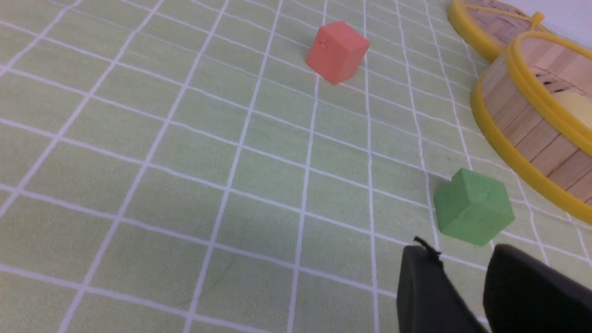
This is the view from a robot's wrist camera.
In the comparison between the green cube at pixel (474,212) and the spot at (375,77), the closer to the camera is the green cube at pixel (474,212).
The spot at (163,273) sits 20.1 centimetres from the camera.
In camera coordinates, the spot at (391,64) has a depth of 43.2 centimetres.
From the lens, the spot at (273,125) is about 30.2 centimetres away.
The camera is separated from the spot at (181,223) by 22.2 centimetres.
In terms of distance to the camera, between the spot at (309,16) and the spot at (390,192) the larger belongs to the spot at (309,16).
